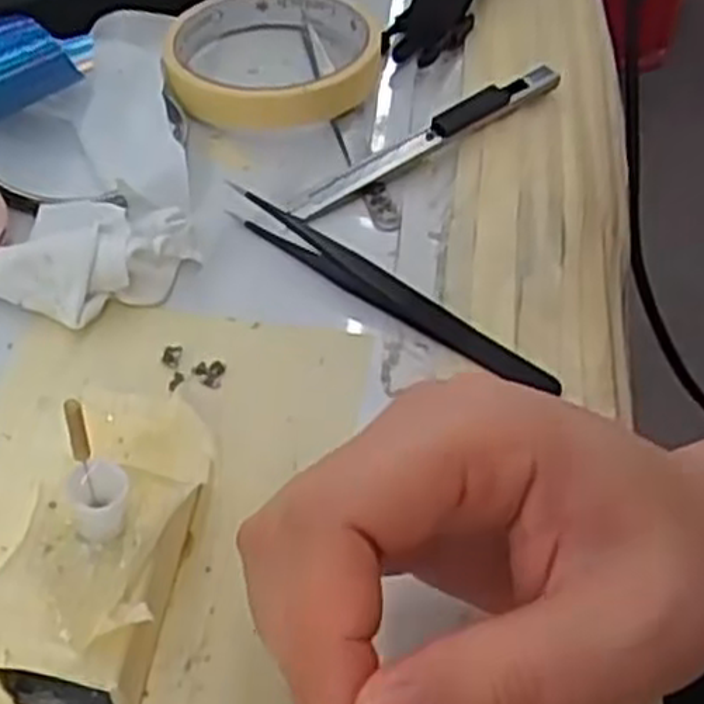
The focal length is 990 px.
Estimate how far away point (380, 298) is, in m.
0.325
